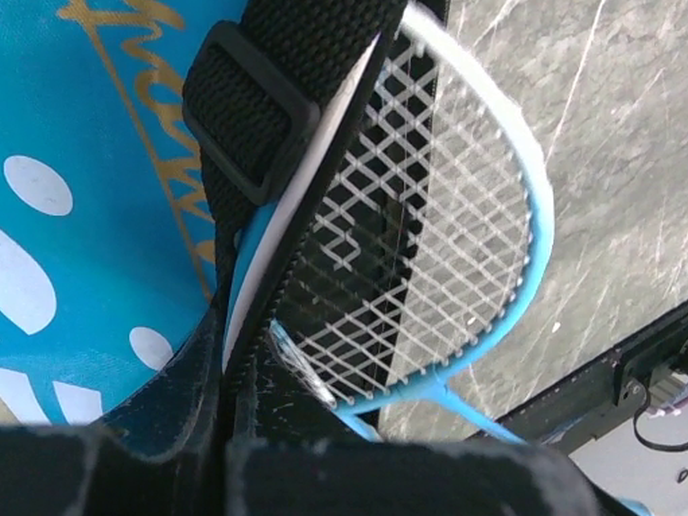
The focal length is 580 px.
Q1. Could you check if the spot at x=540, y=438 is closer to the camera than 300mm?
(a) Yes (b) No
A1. b

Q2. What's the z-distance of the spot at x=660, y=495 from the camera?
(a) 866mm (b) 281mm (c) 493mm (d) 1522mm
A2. a

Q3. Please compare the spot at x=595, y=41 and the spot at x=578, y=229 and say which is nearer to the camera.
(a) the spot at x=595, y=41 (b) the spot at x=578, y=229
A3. a

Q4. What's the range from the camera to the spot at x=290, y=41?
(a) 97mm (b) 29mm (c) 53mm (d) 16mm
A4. a

